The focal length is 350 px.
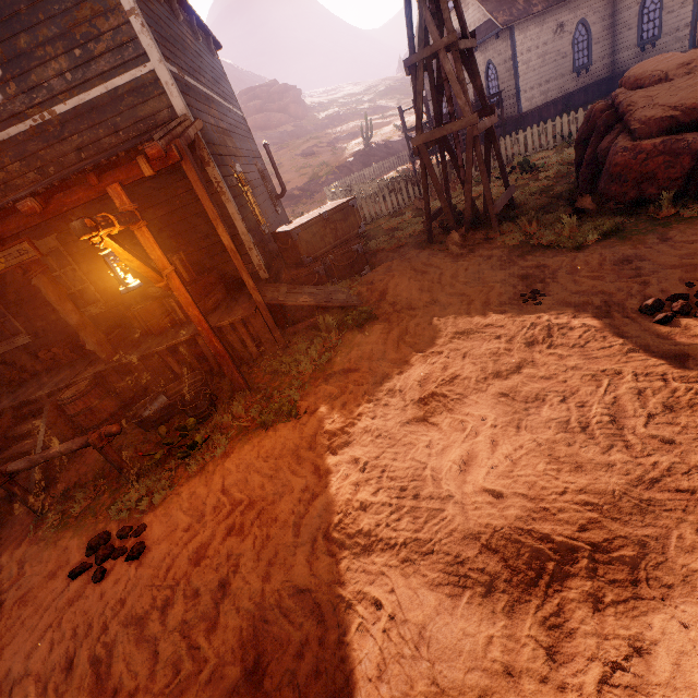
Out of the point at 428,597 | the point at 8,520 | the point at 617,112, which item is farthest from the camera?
the point at 617,112

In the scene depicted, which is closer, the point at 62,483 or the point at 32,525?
the point at 32,525

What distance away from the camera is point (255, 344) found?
665 centimetres

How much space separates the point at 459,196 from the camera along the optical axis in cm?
1214

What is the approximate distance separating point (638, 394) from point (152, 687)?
4.69 meters

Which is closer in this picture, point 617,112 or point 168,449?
point 168,449

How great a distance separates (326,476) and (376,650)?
1.61 metres

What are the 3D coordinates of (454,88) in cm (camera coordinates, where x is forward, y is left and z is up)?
(687, -207, 512)

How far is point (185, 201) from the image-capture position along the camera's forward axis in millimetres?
6973

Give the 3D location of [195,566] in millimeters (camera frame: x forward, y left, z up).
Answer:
(3383, 1485, -2109)

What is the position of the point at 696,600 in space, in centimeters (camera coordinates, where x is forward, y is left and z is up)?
(198, -198, -143)

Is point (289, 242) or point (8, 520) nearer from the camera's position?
point (8, 520)

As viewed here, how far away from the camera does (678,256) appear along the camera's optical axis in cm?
480

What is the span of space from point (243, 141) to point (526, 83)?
16.8 m

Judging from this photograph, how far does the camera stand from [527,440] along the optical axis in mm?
3225

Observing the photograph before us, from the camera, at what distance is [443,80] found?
7.36m

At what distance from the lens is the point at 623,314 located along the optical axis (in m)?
4.21

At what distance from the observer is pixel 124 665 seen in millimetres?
2824

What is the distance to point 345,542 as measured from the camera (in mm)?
3023

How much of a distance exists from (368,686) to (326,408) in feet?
9.52

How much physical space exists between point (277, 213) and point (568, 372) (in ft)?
36.8

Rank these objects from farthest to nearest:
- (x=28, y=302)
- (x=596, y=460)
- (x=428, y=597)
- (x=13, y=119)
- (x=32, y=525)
(x=28, y=302), (x=13, y=119), (x=32, y=525), (x=596, y=460), (x=428, y=597)

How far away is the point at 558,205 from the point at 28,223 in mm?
10067
